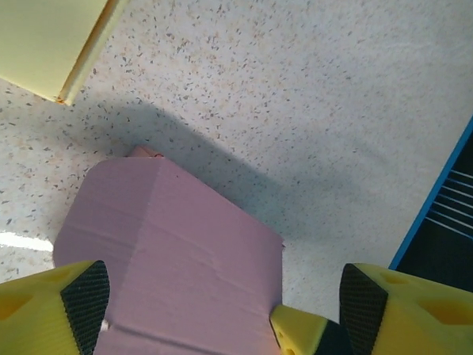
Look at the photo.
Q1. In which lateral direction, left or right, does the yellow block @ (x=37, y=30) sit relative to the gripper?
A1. From what I can see, left.

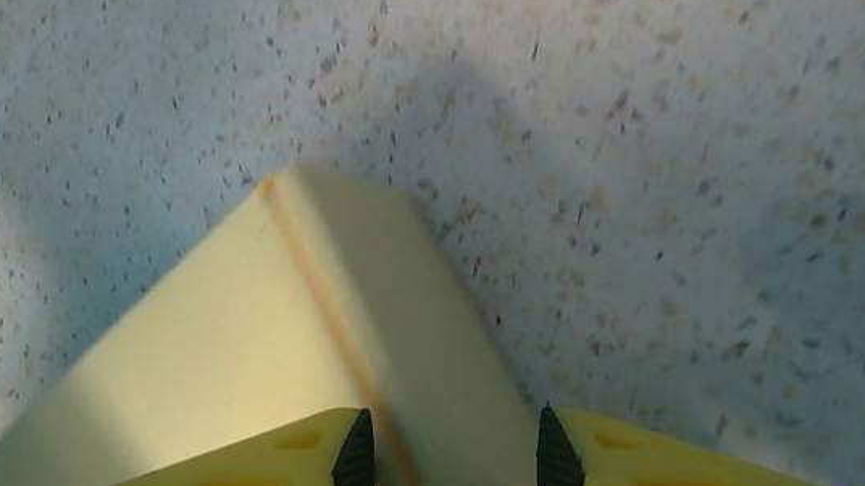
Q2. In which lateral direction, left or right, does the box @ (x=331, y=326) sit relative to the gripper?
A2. From what I can see, left.

